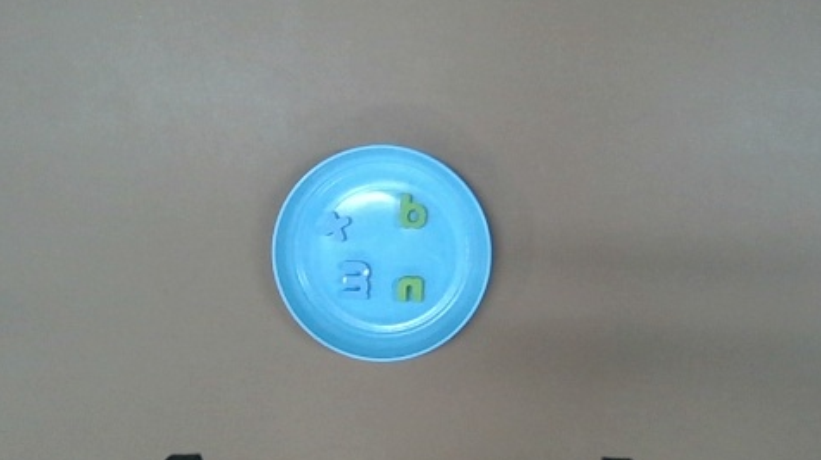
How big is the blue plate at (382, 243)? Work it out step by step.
True size ≈ 19.9 cm
Edges: (273, 253), (490, 253)
Apparent size = 490 − 273 = 217 px
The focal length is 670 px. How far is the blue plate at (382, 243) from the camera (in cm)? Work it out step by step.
Distance = focal length × true size ÷ apparent size = 670 × 19.9 ÷ 217 = 61.4 cm
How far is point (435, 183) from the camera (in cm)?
61.9
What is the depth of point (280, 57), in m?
0.61
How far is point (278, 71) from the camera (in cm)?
61.4
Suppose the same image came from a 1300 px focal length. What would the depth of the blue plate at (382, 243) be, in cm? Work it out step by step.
Distance = focal length × true size ÷ apparent size = 1300 × 19.9 ÷ 217 = 119.2 cm
